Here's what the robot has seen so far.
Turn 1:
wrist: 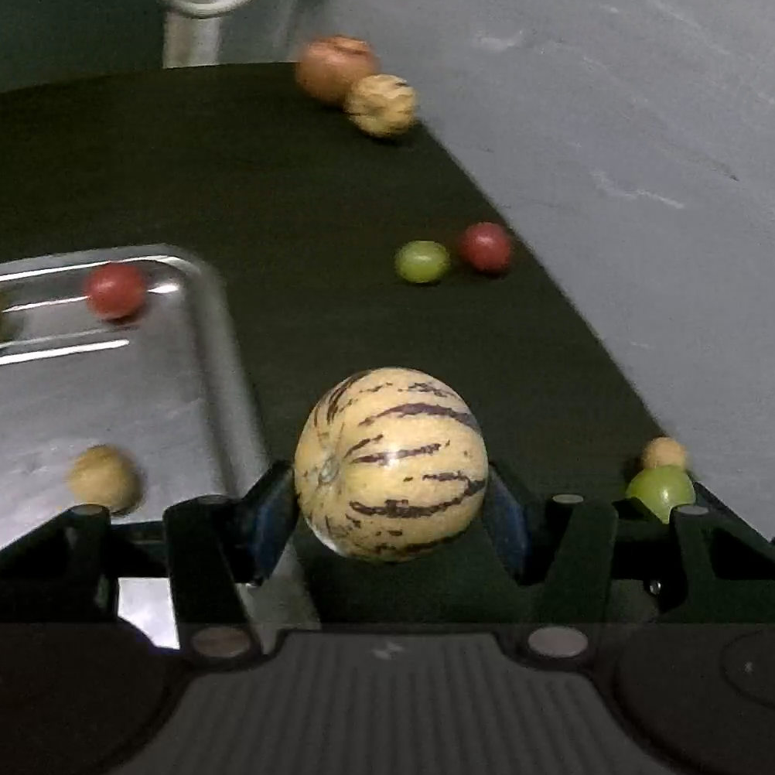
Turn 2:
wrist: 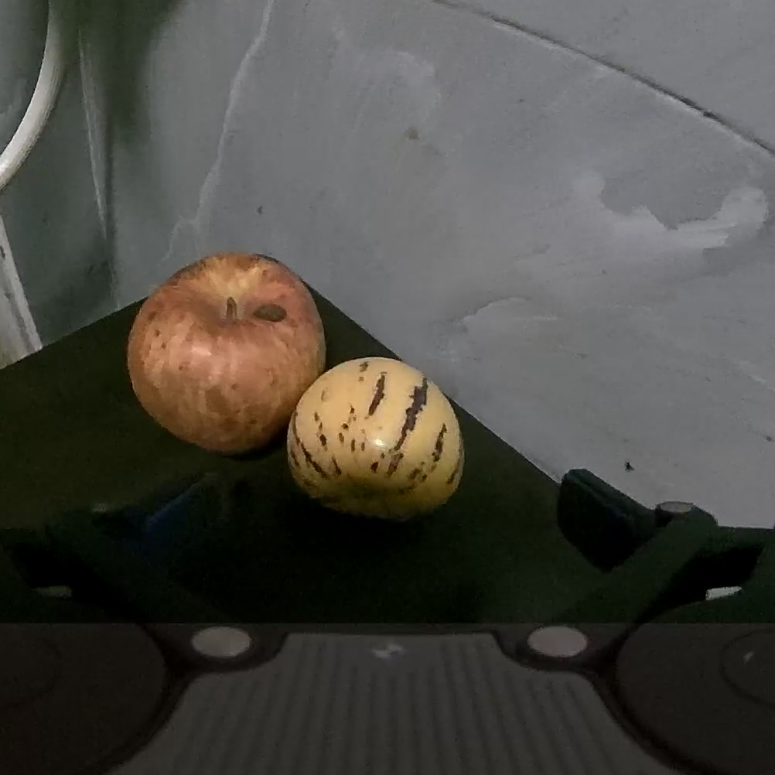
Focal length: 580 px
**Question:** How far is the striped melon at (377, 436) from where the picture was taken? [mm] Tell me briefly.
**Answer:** 155mm, roughly.

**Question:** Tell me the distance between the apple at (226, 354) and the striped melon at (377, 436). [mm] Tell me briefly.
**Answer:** It's about 50mm.

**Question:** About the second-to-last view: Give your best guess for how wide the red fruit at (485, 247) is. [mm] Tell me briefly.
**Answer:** That'd be about 35mm.

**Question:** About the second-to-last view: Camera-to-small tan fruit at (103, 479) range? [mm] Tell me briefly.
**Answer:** Its depth is about 203mm.

